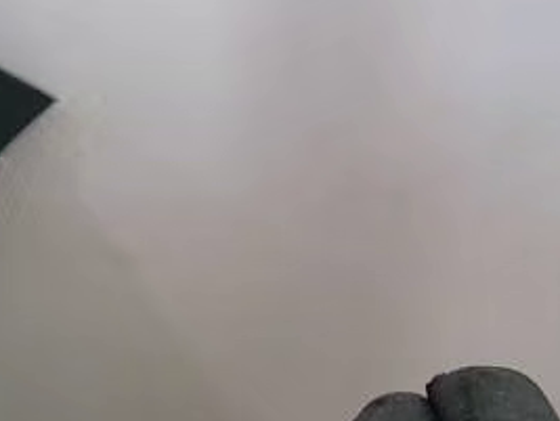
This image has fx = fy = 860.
Q: Which is at less depth: the surface at (x=242, y=315) or the surface at (x=22, y=76)?
A: surface at (x=22, y=76)
Q: How do the surface at (x=126, y=260) and the surface at (x=470, y=390) compare, which is closer to the camera?
A: surface at (x=470, y=390)
Q: How far into the scene is the surface at (x=72, y=97), counting from the camera? Answer in inches. Number only.
A: 28.6
Q: Less than 70 inches from the camera: is that where the surface at (x=357, y=298) is? Return a boolean.
A: True
Q: What is the distance between the camera and the surface at (x=147, y=315)? Answer in inches. Number only.
A: 32.7
